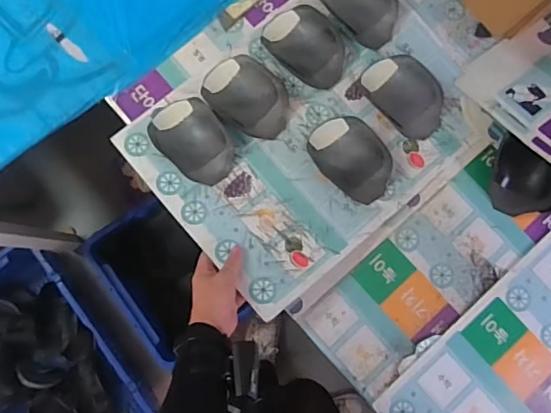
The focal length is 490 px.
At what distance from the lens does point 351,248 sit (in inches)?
30.55

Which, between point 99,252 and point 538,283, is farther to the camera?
point 99,252

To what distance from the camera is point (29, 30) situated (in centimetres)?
82.4

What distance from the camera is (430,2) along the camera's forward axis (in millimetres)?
858

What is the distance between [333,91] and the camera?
82.8 centimetres

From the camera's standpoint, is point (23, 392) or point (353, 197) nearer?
point (353, 197)

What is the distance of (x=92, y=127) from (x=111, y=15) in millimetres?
721

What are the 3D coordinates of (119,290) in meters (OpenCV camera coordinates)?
(-0.449, 0.240, 1.396)

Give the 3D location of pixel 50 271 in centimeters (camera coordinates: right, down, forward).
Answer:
(-64.2, 18.5, 138.9)

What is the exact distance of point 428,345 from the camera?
2.574 feet

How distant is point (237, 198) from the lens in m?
0.788

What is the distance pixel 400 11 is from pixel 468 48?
0.137m

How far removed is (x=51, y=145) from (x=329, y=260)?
42.61 inches

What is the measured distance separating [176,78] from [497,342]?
2.252 ft

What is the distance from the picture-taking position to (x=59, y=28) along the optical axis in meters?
0.826

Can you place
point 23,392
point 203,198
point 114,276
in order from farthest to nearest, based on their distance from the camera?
1. point 23,392
2. point 114,276
3. point 203,198

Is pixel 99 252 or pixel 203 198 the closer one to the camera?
pixel 203 198

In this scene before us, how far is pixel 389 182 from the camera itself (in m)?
0.810

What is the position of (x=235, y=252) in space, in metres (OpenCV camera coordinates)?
(-0.061, 0.071, 0.747)

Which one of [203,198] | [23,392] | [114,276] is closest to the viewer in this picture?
[203,198]

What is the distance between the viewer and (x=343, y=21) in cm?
81.8

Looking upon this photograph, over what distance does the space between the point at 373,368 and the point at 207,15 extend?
65.5 centimetres

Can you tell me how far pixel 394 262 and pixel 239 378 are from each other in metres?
0.335
